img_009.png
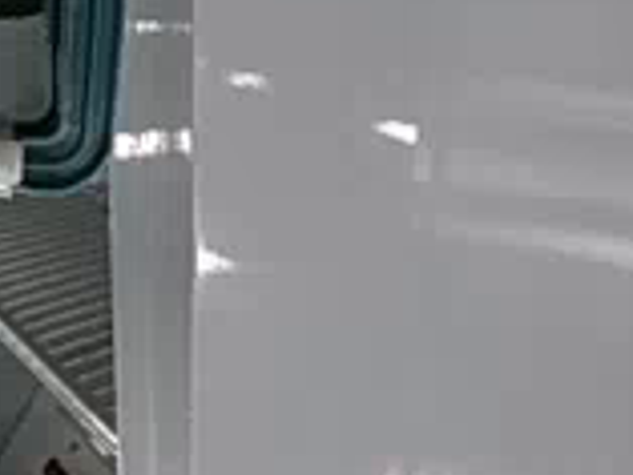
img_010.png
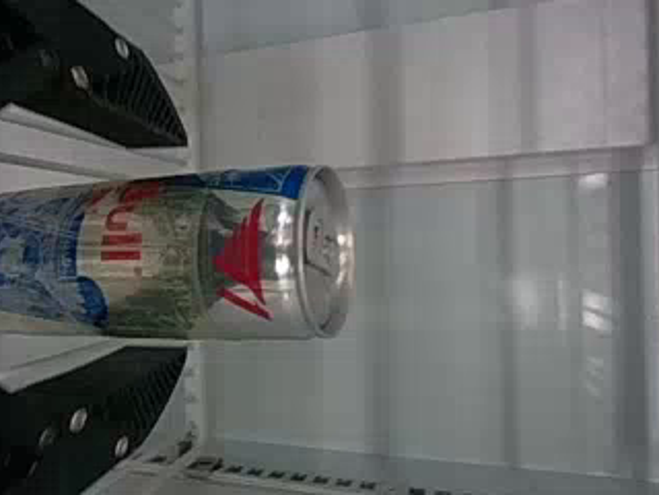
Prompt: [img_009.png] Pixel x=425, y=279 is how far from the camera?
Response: 0.317 m

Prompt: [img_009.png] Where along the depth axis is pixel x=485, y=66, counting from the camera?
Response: 0.302 m

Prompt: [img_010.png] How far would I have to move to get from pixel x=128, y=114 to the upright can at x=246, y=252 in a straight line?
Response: 0.063 m

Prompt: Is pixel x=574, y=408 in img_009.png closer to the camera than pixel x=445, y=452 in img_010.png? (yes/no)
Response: No

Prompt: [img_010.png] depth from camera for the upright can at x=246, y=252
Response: 0.120 m

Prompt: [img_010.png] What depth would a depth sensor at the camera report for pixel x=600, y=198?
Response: 0.244 m

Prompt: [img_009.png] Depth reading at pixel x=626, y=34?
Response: 0.357 m

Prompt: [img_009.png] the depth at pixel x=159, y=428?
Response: 0.263 m

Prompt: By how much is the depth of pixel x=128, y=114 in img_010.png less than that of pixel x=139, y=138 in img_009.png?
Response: 0.089 m

